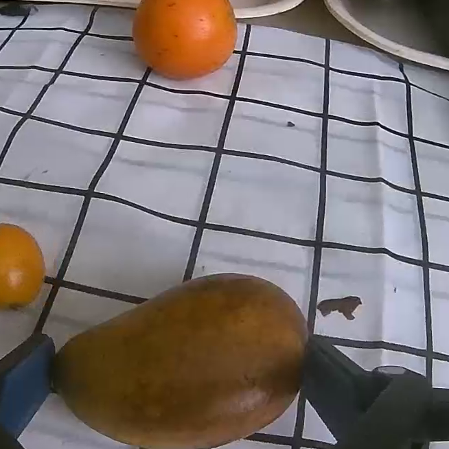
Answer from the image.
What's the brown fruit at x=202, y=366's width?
42 mm.
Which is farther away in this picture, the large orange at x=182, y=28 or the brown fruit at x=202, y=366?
The large orange.
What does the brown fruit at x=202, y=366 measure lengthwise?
63 mm.
